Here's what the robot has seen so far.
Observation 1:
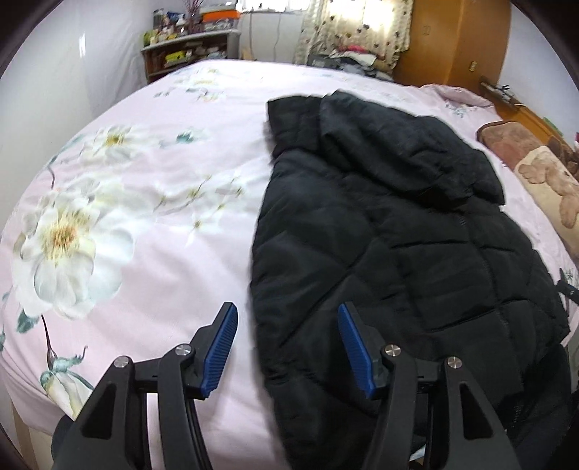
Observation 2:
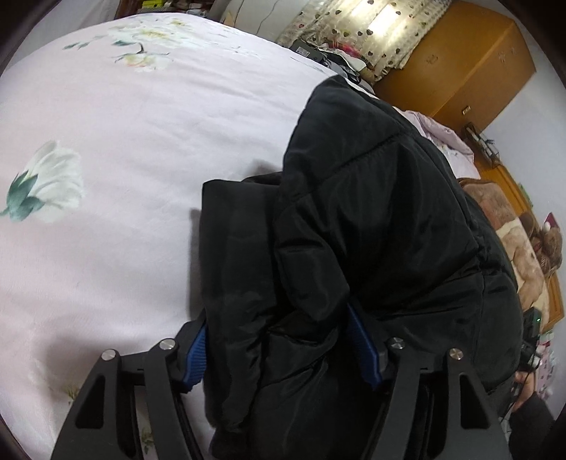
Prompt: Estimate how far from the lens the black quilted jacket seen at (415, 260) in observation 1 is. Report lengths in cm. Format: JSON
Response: {"result_cm": 17.0}

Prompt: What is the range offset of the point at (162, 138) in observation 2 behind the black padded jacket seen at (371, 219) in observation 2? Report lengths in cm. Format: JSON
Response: {"result_cm": 3.3}

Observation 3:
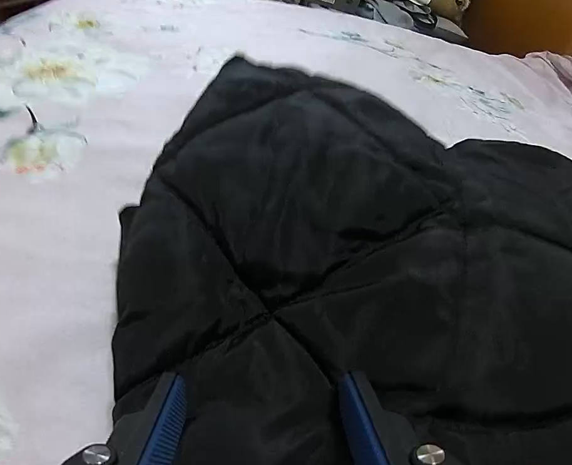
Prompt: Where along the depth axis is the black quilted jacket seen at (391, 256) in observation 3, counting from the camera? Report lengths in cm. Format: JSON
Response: {"result_cm": 13.4}

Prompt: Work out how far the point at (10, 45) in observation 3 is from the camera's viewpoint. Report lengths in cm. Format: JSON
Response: {"result_cm": 37.4}

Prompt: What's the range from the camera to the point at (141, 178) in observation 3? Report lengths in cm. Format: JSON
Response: {"result_cm": 26.4}

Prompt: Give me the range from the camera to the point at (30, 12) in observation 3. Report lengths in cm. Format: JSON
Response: {"result_cm": 49.0}

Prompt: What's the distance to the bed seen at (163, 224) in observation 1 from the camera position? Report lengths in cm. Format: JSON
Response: {"result_cm": 19.0}

